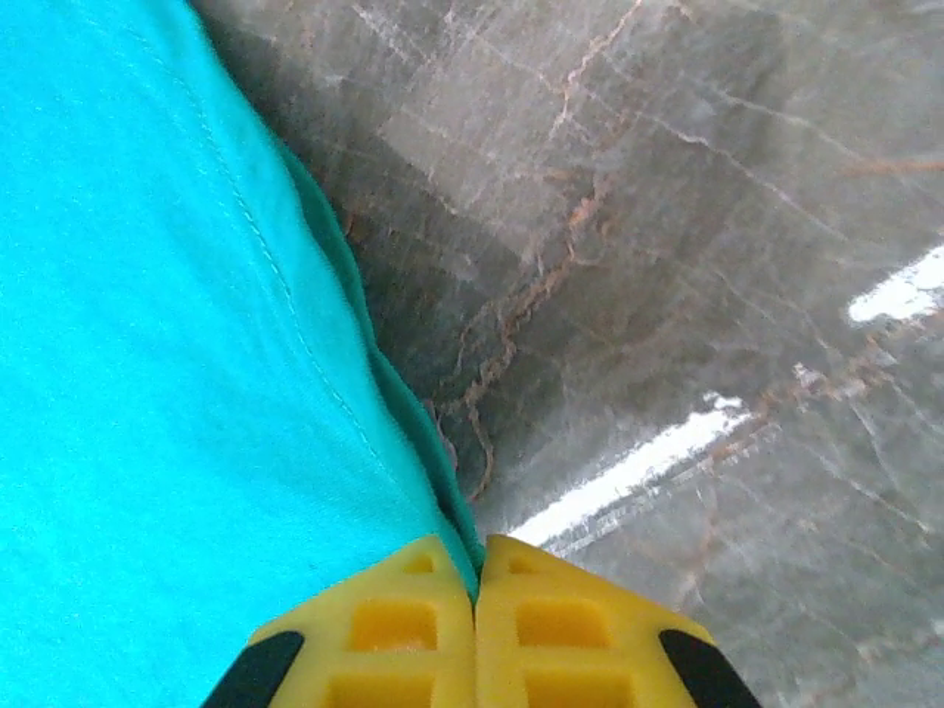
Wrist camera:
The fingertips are 3.2 cm off the tabletop.
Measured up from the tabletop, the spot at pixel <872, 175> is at 0.0 cm.
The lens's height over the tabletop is 10.2 cm.
